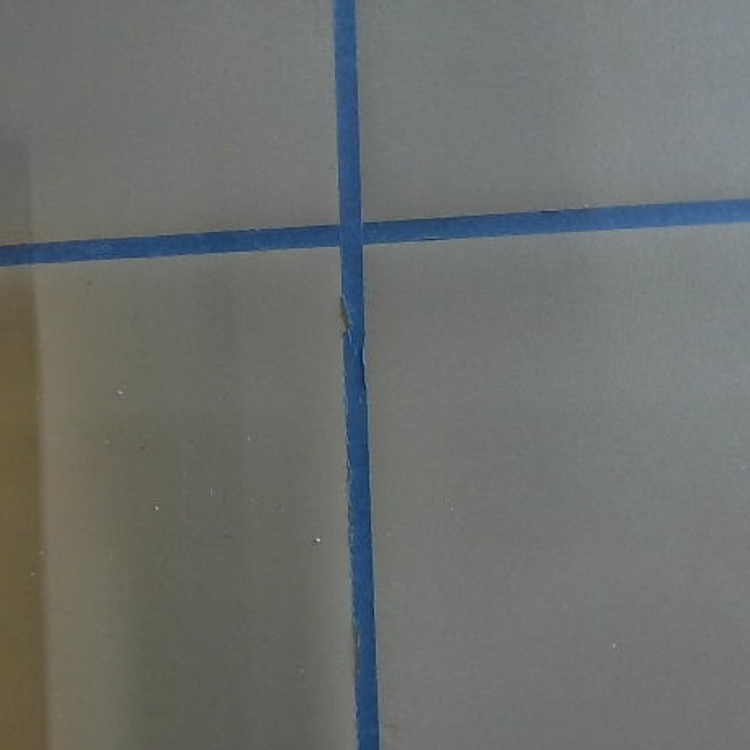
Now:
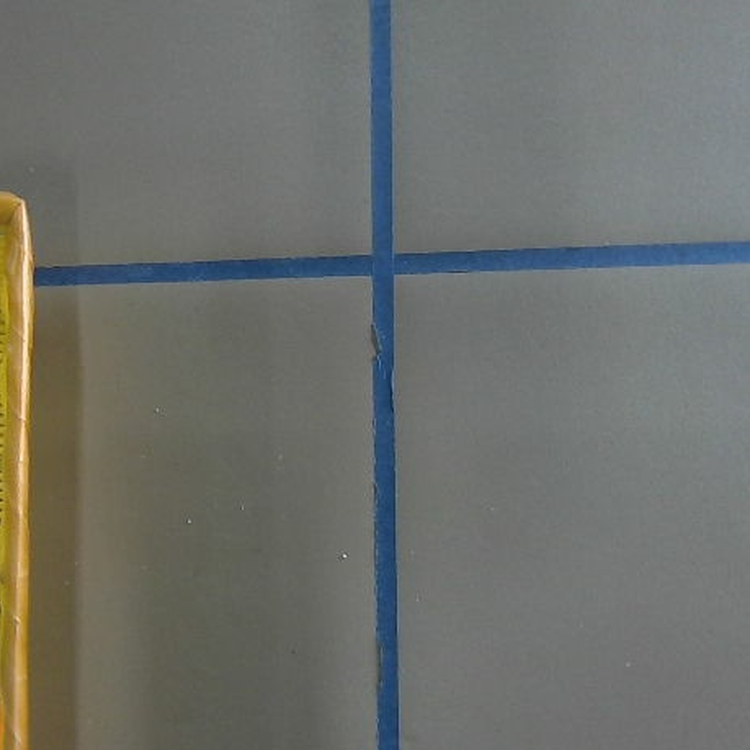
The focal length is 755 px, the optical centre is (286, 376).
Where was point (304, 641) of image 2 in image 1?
[278, 628]
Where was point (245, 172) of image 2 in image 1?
[205, 139]
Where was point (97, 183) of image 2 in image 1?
[50, 156]
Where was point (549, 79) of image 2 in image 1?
[523, 31]
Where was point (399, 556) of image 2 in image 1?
[374, 538]
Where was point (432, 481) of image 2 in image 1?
[407, 460]
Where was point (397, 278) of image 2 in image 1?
[366, 248]
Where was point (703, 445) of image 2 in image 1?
[689, 415]
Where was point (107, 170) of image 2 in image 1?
[59, 142]
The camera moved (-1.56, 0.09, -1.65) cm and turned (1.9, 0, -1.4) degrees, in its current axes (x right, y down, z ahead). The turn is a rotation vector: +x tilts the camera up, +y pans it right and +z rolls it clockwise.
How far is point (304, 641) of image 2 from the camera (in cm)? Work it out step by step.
In image 1: (278, 628)
Lens distortion: small
Without the rotation = (278, 628) rotated by (-1.9, 0, 1.4) degrees = (271, 656)
Shift in x = 271 − 304 = -33 px
Pixels from centre = 271 − 286 = -15 px
Depth = (focal length × move right − pixels from centre × move ahead) / shift = (755 × (-1.56) − (-15) × (-1.65)) / (-33) = (-1177.8 − 24.75) / (-33) = -1202.55 / (-33) = 36.4 cm
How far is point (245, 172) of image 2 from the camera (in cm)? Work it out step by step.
In image 1: (205, 139)
Lens distortion: small
Without the rotation = (205, 139) rotated by (-1.9, 0, 1.4) degrees = (211, 164)
Shift in x = 211 − 245 = -34 px
Pixels from centre = 211 − 286 = -75 px
Depth = (focal length × move right − pixels from centre × move ahead) / shift = (755 × (-1.56) − (-75) × (-1.65)) / (-34) = (-1177.8 − 123.75) / (-34) = -1301.55 / (-34) = 38.3 cm
